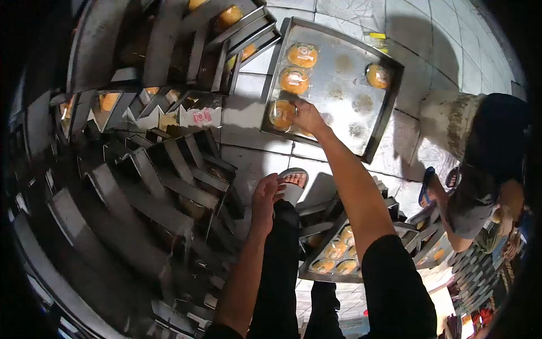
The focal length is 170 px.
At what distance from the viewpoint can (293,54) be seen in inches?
18.57

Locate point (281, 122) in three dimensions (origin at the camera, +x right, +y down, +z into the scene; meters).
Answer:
(0.042, -0.176, 0.621)

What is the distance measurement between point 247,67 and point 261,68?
0.199ft

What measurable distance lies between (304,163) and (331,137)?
0.32m

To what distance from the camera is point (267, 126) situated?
632 millimetres

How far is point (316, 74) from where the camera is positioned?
535 millimetres

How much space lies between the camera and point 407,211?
74.0 cm

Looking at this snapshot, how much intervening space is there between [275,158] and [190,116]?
41.1 centimetres

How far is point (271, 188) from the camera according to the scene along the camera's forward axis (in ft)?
1.41

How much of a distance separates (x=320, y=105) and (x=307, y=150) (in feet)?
0.63

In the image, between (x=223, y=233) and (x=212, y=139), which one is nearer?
(x=223, y=233)

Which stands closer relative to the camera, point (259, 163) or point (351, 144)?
point (351, 144)

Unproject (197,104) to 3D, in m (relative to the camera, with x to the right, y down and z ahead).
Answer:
(-0.300, -0.270, 0.631)

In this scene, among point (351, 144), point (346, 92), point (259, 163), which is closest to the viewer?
point (346, 92)

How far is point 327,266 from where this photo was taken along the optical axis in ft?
2.31

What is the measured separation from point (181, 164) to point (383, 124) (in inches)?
28.86

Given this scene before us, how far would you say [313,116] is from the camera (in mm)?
438

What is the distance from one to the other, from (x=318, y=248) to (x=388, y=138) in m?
0.57

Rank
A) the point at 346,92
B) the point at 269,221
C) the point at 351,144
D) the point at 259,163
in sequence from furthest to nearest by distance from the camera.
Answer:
the point at 259,163 > the point at 351,144 > the point at 346,92 > the point at 269,221

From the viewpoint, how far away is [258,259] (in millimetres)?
377

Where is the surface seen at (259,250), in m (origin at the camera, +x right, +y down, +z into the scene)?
(-0.025, 0.190, 0.382)

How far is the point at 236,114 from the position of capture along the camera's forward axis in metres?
0.64
